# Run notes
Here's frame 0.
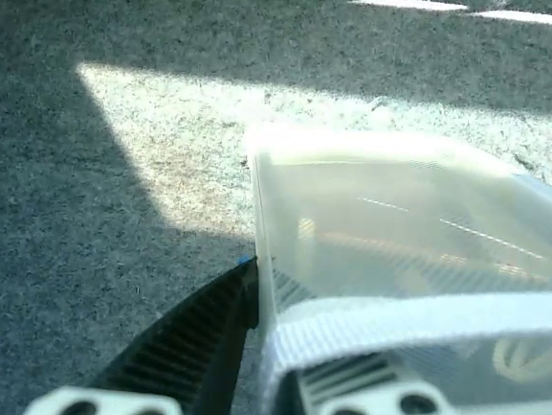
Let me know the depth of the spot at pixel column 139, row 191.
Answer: About 28.3 cm.
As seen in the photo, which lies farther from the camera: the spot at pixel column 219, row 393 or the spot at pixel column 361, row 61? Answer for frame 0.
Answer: The spot at pixel column 361, row 61.
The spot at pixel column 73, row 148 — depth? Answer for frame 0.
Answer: About 28.7 cm.
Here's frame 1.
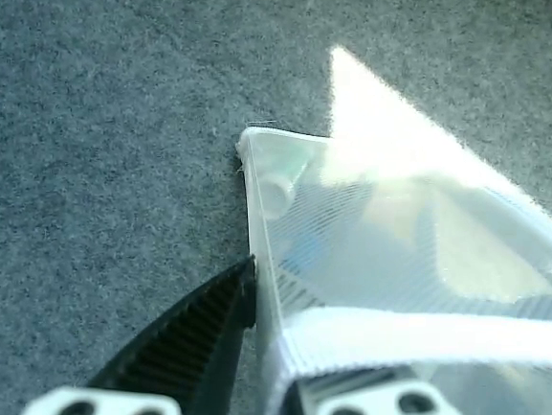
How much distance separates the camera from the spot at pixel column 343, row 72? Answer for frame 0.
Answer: About 29.4 cm.
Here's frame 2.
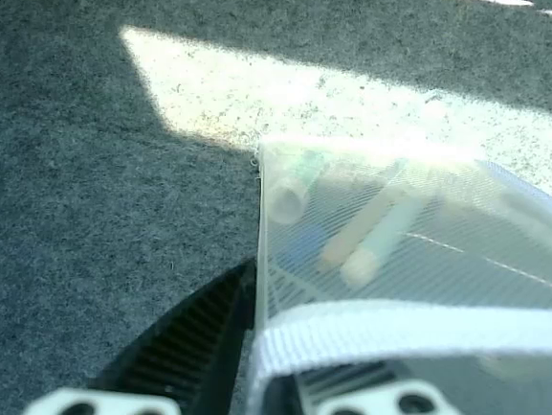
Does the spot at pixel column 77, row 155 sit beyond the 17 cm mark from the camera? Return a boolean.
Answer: True
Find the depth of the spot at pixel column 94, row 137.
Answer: About 28.2 cm.
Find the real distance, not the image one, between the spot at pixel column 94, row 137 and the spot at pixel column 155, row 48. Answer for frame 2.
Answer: About 7.2 cm.
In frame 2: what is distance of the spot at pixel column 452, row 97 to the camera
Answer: About 28.1 cm.
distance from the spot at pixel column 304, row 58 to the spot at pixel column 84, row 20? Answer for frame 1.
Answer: About 14.9 cm.
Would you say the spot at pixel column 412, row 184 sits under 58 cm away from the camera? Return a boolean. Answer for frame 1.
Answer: True
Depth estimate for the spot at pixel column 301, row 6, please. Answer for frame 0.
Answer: About 30.2 cm.
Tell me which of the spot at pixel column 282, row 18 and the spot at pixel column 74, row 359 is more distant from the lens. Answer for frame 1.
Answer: The spot at pixel column 282, row 18.
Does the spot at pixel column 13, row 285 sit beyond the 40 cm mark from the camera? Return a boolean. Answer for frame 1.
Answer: False
